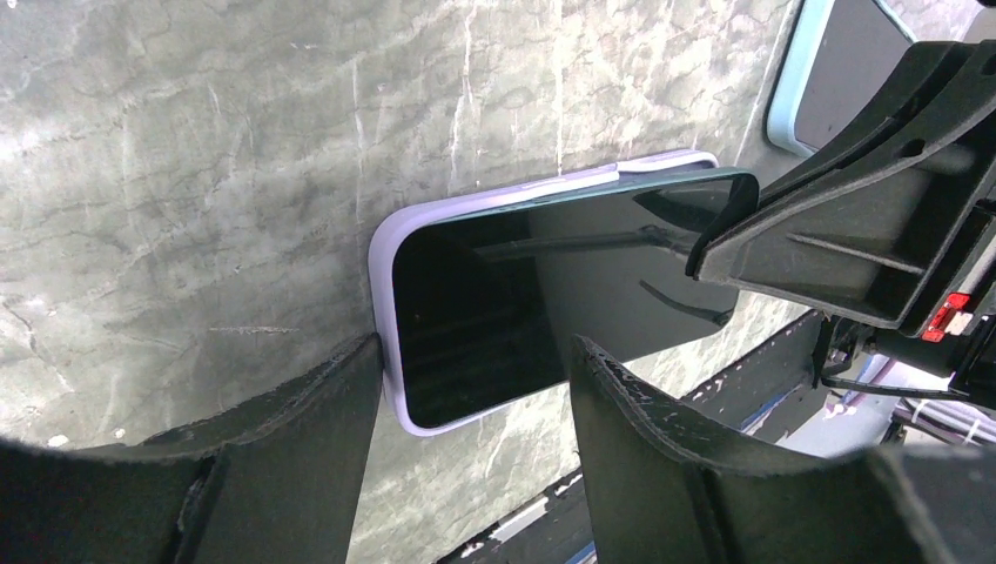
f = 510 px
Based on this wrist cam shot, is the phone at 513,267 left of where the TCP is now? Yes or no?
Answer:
no
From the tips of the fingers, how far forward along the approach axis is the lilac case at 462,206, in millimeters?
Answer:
Still 28 mm.
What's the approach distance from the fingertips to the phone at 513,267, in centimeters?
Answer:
2.4 cm from the fingertips.
